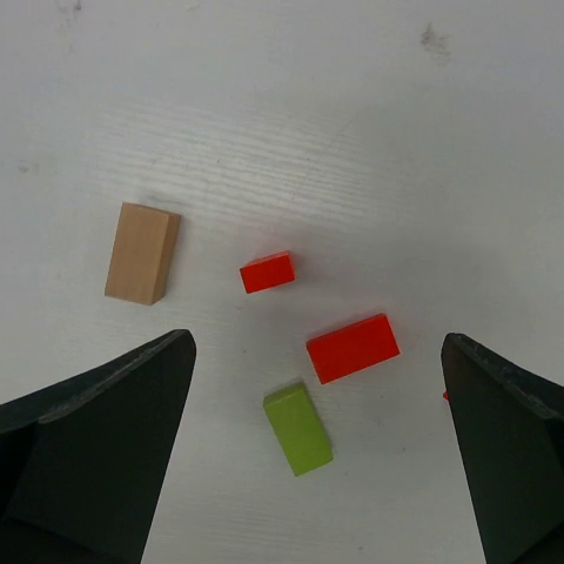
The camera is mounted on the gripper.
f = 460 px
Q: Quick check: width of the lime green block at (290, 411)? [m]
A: I'd put it at 0.026m.
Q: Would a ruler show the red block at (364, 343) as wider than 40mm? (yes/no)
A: No.
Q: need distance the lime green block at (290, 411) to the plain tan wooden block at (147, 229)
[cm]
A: They're about 12.9cm apart.
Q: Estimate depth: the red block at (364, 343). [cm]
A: Estimated at 26.7cm.
